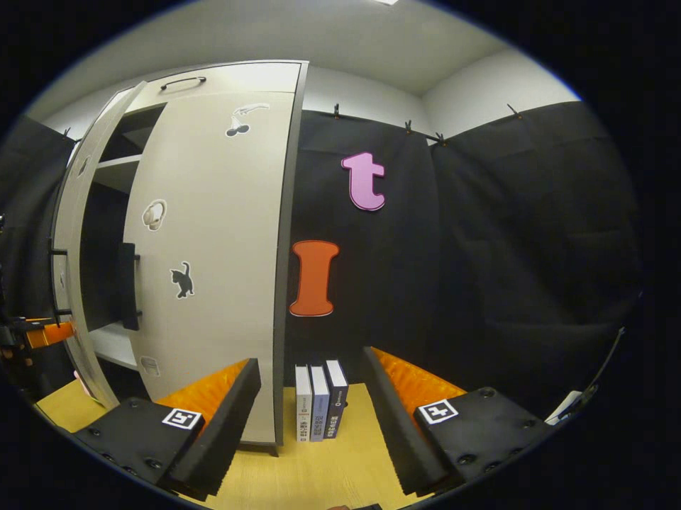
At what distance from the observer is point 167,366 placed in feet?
0.794

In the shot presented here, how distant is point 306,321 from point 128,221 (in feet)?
2.079

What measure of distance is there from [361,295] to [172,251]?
0.647m

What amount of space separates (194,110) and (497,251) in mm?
976

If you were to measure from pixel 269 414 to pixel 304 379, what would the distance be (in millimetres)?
163

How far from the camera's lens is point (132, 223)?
0.230 metres

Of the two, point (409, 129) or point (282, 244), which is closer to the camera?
point (282, 244)

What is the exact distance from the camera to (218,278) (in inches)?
10.83

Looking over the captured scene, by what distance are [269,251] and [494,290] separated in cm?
78.3

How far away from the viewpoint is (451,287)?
2.742 feet

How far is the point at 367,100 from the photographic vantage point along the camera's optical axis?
1.020 meters

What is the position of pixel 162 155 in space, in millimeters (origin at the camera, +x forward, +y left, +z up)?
(245, 277, 190)

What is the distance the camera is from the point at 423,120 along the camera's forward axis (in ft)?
3.704

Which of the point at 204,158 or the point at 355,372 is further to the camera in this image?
the point at 355,372

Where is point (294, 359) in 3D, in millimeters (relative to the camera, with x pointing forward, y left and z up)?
(713, 150, -423)

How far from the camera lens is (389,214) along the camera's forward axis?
842 millimetres

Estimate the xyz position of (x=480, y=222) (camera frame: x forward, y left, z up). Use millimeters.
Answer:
(758, -556, 146)

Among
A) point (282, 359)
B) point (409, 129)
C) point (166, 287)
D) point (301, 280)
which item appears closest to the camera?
point (166, 287)

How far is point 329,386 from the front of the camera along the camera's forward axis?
1.410ft

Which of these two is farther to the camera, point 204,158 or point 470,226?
point 470,226

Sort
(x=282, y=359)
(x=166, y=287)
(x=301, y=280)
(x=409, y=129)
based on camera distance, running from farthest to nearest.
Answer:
(x=409, y=129), (x=301, y=280), (x=282, y=359), (x=166, y=287)

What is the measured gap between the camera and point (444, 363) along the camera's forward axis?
2.536ft

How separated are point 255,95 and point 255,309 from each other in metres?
0.419
